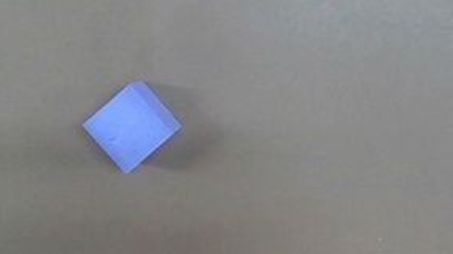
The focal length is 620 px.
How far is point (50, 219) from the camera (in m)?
0.641
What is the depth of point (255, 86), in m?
0.615
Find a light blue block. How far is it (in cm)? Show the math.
Pixel: (132, 126)
Edges: (110, 100), (154, 150)
Apparent size = sqrt((154 - 110)^2 + (150 - 100)^2) = 67 px
True size: about 6.0 cm
Distance = focal length * true size / apparent size = 620 * 6.0 / 67 = 55.5 cm
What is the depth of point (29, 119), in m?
0.619
